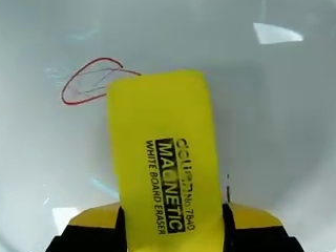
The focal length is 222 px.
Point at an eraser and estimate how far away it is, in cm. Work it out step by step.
Location: (164, 171)
Edges: (118, 184), (218, 174)
Apparent size = √((218 − 118)² + (184 − 174)²) = 100 px
Real size ≈ 4.5 cm
Distance from the camera = focal length × real size ÷ apparent size = 222 × 4.5 ÷ 100 = 10.0 cm
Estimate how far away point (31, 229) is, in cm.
11.7
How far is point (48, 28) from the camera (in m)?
0.145
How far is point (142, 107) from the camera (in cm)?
9.9
